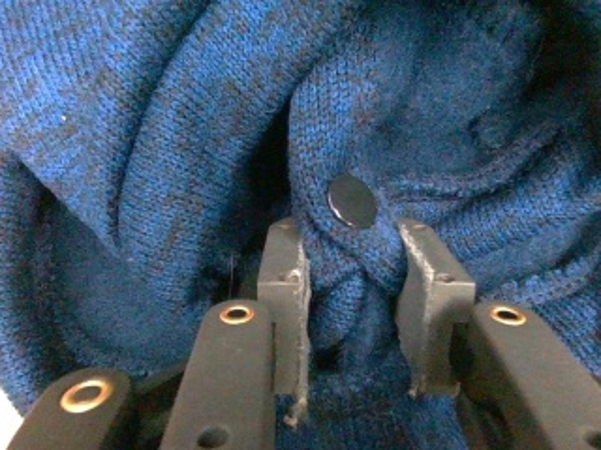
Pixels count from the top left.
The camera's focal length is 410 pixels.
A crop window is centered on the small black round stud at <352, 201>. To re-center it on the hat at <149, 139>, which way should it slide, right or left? left
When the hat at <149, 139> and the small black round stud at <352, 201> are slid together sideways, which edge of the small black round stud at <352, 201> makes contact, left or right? left
